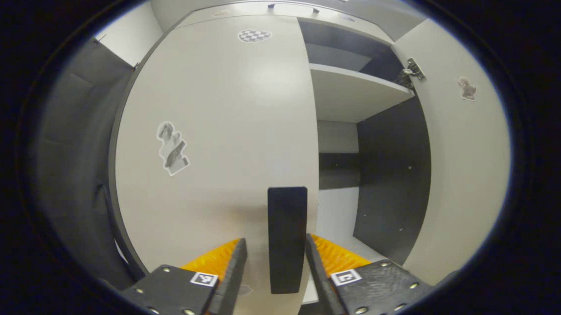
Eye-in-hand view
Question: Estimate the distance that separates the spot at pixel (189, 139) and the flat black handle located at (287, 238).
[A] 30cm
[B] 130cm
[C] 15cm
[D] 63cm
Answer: [C]

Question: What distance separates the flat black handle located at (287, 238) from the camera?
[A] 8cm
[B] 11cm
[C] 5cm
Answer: [B]

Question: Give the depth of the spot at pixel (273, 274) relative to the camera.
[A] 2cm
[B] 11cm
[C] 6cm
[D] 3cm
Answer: [B]

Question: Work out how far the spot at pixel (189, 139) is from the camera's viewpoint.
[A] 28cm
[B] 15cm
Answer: [B]

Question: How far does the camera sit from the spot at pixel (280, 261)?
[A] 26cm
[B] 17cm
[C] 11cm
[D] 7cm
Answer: [C]

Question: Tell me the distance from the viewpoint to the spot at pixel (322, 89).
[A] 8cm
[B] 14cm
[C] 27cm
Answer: [C]

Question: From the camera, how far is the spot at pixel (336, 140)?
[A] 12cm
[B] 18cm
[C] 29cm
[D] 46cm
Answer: [D]

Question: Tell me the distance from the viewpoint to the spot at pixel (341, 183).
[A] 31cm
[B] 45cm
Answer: [B]

